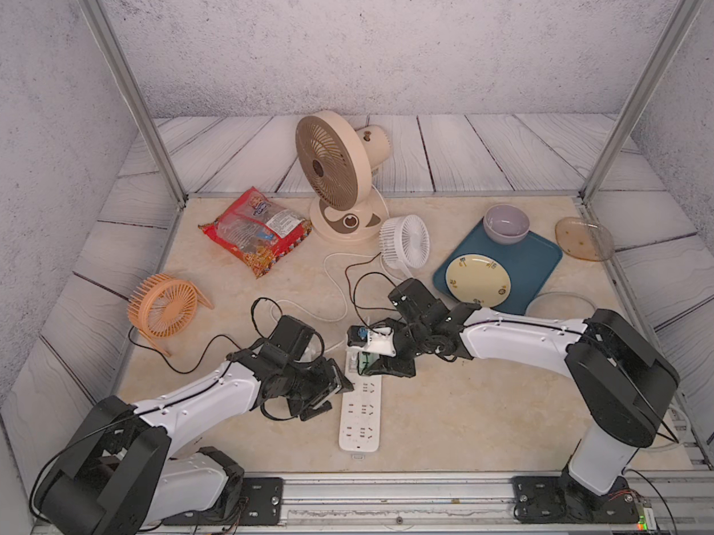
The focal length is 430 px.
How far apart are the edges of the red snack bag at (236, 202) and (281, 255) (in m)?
0.22
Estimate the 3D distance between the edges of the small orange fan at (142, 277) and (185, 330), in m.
0.15
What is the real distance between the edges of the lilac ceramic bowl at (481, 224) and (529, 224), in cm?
12.1
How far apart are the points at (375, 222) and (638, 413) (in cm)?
76.4
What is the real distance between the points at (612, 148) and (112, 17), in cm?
121.2
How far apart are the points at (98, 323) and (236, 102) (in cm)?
57.8
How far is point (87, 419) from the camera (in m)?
0.45
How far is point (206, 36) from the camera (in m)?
0.93
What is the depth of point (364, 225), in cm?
114.0
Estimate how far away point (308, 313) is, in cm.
98.9
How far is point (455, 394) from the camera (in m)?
0.87
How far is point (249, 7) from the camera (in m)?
0.89
